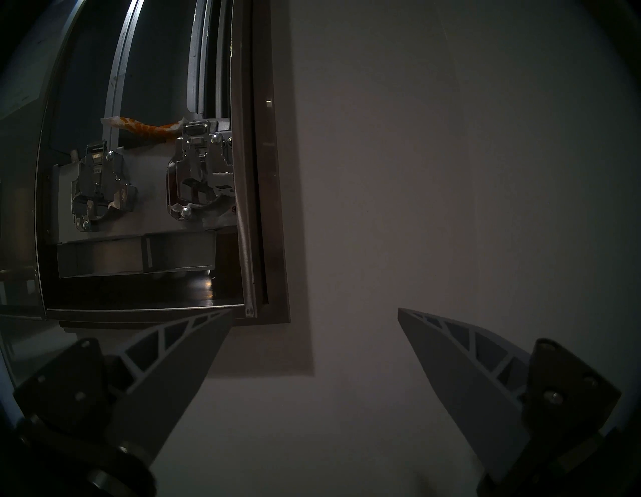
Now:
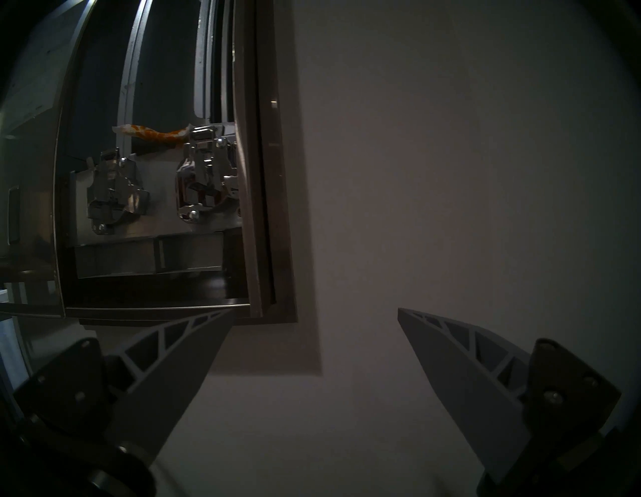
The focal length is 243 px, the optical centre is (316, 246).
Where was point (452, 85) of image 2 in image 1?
[442, 92]
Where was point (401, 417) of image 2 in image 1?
[391, 415]
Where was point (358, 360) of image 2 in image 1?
[349, 359]
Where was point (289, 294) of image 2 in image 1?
[282, 294]
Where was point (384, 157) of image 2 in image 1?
[376, 160]
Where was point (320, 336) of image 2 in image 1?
[312, 336]
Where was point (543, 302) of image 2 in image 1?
[525, 301]
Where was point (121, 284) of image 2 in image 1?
[105, 285]
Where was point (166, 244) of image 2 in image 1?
[153, 243]
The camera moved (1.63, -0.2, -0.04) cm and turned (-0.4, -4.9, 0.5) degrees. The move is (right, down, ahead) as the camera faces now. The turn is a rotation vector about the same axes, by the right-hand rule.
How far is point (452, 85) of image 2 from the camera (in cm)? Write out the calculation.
Match in image 1: (442, 92)
Lens distortion: too large to triangulate
Depth by eye ≈ 27.1 cm
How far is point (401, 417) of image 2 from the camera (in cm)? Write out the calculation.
Match in image 1: (391, 415)
Lens distortion: too large to triangulate
Depth by eye ≈ 29.4 cm
